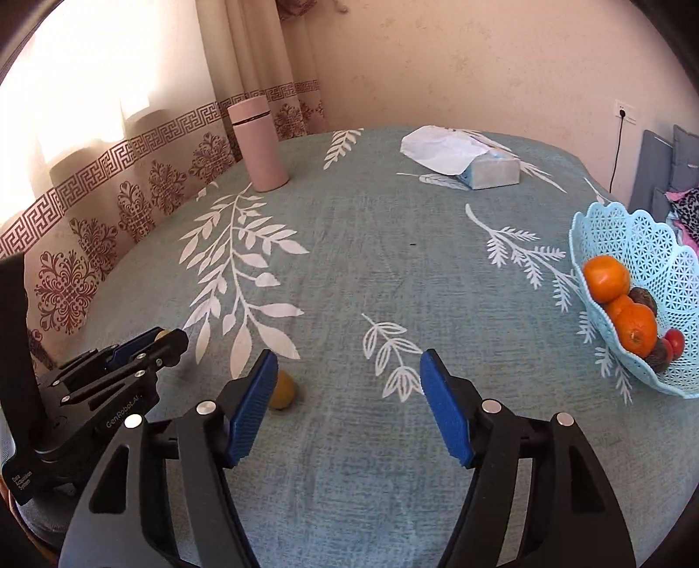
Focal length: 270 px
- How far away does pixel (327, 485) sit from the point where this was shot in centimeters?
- 11.9 cm.
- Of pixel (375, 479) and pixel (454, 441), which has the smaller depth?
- Pixel (454, 441).
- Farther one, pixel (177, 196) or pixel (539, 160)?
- Pixel (177, 196).
